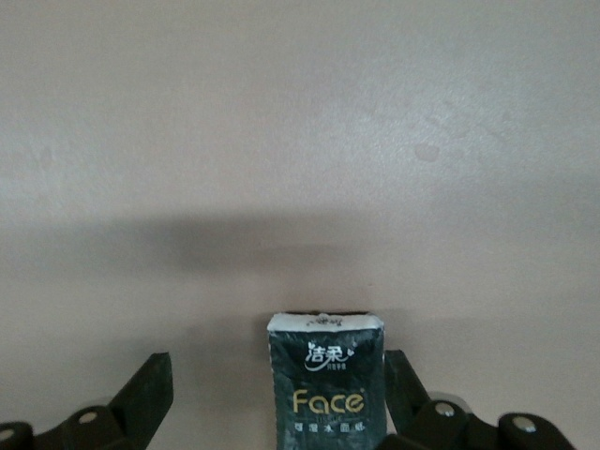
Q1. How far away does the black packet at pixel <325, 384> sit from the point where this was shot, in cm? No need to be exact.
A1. Roughly 16 cm.

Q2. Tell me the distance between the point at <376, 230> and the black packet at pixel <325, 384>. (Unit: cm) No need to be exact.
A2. Roughly 7 cm.

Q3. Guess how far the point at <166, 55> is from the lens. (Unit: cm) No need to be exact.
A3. Roughly 17 cm.

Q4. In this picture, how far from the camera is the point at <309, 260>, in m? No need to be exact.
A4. Roughly 0.18 m.

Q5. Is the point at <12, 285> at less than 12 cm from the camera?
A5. No.

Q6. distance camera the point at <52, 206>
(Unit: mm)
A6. Roughly 179 mm.

